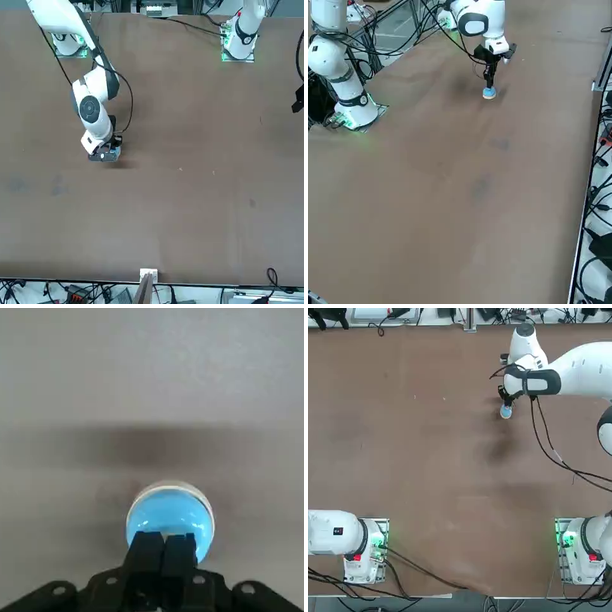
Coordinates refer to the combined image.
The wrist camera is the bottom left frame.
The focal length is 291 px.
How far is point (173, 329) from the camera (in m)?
0.19
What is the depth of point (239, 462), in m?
0.20
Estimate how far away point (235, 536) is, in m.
0.22
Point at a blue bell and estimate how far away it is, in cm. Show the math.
Position in the image: (170, 513)
Edges: (130, 507), (214, 528)
Span in pixels = √((214 − 130)² + (528 − 507)²) = 87 px
Physical span ≈ 5.9 cm
Distance from the camera = focal length × physical span ÷ span in pixels = 291 × 5.9 ÷ 87 = 19.7 cm
